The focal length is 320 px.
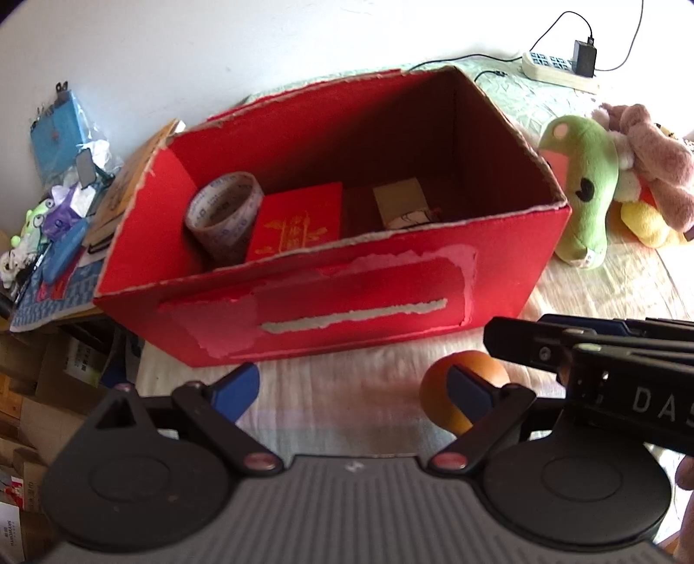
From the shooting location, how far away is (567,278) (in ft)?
0.82

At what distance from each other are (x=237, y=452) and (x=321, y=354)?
19.7cm

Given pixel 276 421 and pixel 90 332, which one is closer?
pixel 276 421

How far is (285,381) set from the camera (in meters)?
0.25

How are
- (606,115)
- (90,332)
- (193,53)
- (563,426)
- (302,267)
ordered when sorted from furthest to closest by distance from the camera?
(90,332), (193,53), (606,115), (302,267), (563,426)

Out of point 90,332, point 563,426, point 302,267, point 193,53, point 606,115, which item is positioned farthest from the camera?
point 90,332

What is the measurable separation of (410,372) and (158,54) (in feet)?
2.48

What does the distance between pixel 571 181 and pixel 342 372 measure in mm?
238

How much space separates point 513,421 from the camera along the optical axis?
71mm

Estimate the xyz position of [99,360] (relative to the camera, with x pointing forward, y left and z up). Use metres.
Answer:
(0.783, 0.839, -0.236)

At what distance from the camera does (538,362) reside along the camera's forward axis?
4.11 inches

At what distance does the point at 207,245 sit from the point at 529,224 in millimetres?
276

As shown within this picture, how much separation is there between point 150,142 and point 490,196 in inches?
24.47

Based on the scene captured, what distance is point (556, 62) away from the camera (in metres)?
0.42

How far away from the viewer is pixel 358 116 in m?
0.27

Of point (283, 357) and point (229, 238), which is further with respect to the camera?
point (229, 238)

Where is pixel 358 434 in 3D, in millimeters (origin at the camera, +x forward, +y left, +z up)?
(219, -1, -107)

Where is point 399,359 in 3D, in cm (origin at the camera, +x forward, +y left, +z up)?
(24.3, -3.2, -5.5)

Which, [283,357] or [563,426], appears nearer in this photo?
[563,426]

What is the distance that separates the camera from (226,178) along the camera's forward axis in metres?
0.31

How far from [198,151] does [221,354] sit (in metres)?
0.20

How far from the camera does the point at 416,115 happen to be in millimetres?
276

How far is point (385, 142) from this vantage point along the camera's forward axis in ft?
0.99
